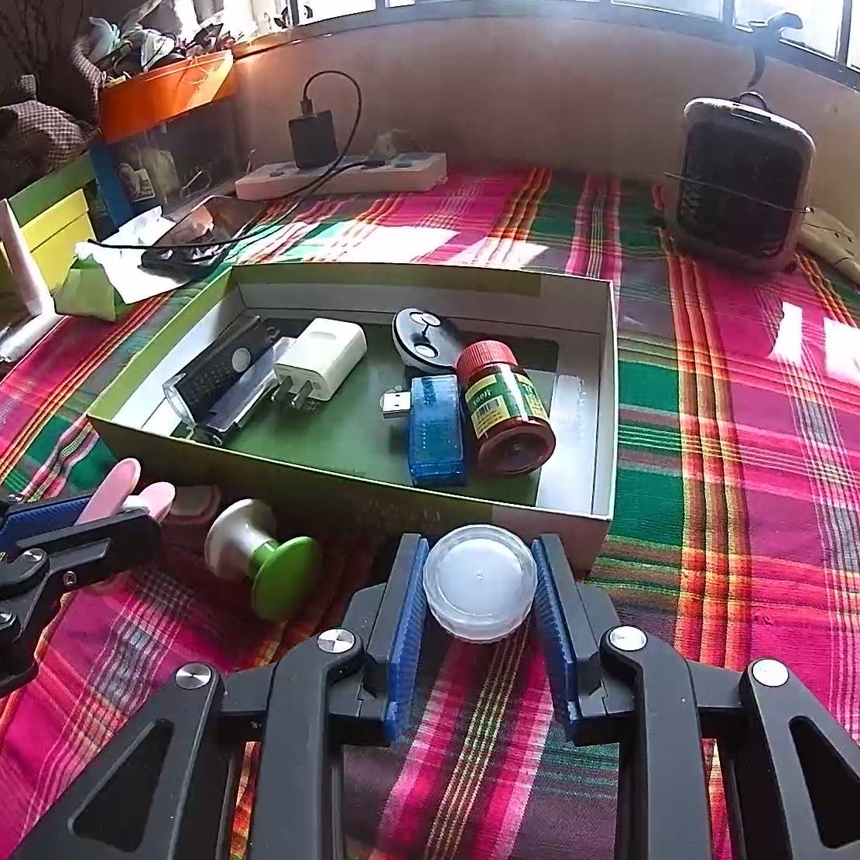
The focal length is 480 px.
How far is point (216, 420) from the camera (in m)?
0.21
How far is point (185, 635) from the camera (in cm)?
14.7
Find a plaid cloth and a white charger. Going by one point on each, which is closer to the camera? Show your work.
Plaid cloth: at (797, 510), depth ≈ 17.8 cm
White charger: at (316, 363), depth ≈ 22.0 cm
Depths: 17.8 < 22.0
Closer: plaid cloth
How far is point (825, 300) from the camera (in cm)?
31.2
